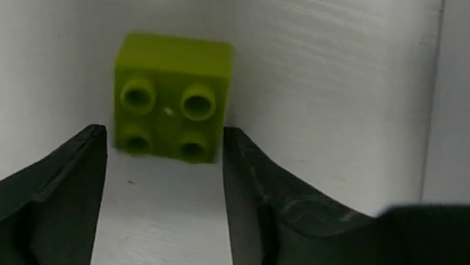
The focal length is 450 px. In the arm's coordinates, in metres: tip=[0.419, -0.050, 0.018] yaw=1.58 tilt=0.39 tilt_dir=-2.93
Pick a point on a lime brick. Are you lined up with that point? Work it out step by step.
Lime brick: pixel (170, 79)
Spot straight below the gripper: (162, 136)
Gap right in the image ~ 0.005 m
Gap up in the image ~ 0.030 m
Image right, in the arm's axes = (cos(yaw), sin(yaw)) = (cos(1.58), sin(1.58)) = (-0.009, 1.000)
Image up, in the arm's axes = (-sin(yaw), cos(yaw)) = (-1.000, -0.009)
Move = gap right * image right + gap up * image up = 0.005 * (-0.009, 1.000) + 0.030 * (-1.000, -0.009) = (-0.030, 0.005) m
New position = tip + move = (0.419, -0.050) + (-0.030, 0.005) = (0.389, -0.045) m
Length of the move = sqrt((-0.030)**2 + 0.005**2) = 0.030 m
Lined up (within 0.02 m)? 0.030 >= 0.02, so no
